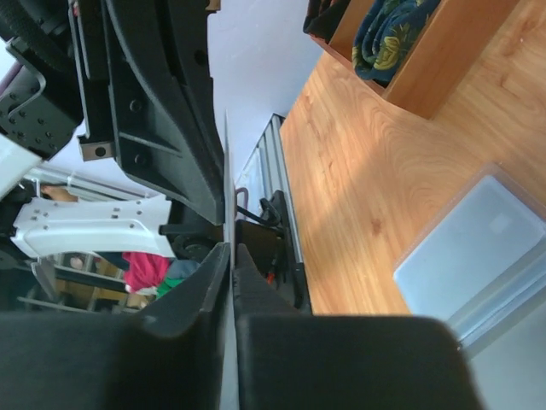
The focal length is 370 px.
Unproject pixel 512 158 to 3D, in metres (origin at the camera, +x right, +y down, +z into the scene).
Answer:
(0.144, -0.028, 0.232)

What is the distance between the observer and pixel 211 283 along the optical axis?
9.7 centimetres

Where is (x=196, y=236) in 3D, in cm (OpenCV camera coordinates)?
(-8.6, 3.5, 40.7)

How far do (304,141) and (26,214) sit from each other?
37.5 centimetres

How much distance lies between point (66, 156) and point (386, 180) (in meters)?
0.611

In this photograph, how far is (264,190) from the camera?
0.627 m

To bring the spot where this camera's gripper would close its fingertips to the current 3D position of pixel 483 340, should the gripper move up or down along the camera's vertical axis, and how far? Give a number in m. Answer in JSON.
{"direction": "down", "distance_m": 0.054}

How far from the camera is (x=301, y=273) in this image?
42.7 centimetres

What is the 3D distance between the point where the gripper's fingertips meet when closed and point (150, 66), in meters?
0.093

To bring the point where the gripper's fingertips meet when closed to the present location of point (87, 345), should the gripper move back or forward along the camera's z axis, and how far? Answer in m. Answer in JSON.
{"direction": "back", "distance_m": 0.118}

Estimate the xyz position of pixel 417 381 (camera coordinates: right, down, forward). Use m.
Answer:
(0.012, 0.014, 0.030)

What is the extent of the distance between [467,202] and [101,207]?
0.375m

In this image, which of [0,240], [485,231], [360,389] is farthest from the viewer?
[0,240]

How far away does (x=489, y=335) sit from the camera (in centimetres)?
20.2

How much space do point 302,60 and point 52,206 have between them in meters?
0.446

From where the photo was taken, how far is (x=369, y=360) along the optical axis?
3.1 centimetres

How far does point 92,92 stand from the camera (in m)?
0.190

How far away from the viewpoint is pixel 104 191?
2.319 feet

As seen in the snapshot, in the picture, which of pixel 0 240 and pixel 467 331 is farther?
pixel 0 240

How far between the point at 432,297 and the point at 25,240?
0.425 metres

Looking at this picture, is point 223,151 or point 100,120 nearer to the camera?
point 223,151

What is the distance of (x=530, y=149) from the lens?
223 mm

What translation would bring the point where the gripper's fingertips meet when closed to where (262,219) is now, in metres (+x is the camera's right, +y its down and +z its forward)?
(0.001, 0.002, 0.363)

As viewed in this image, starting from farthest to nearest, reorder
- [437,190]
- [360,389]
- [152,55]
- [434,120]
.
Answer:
[434,120] → [437,190] → [152,55] → [360,389]

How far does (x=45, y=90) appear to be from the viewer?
249mm

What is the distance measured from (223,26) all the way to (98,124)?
1.461 ft

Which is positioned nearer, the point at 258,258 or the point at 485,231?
the point at 485,231
